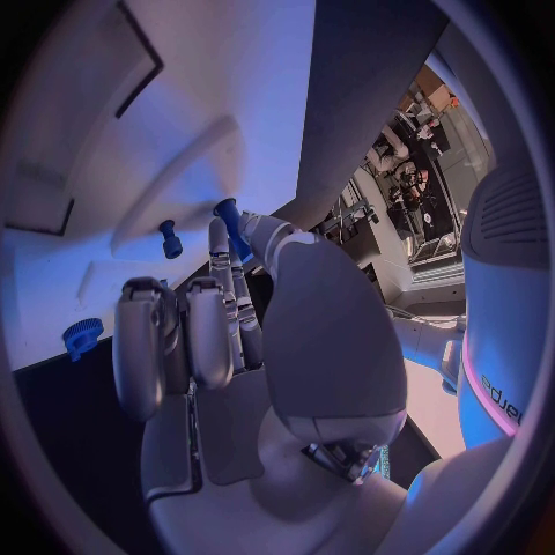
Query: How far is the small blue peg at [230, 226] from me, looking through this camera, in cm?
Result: approximately 12.3 cm
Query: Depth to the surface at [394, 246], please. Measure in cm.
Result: approximately 263.3 cm
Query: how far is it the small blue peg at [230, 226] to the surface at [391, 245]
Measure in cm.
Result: approximately 356.7 cm
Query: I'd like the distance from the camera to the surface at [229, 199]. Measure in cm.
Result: approximately 12.2 cm
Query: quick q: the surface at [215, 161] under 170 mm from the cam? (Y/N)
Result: Y
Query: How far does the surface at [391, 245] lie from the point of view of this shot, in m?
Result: approximately 2.648 m
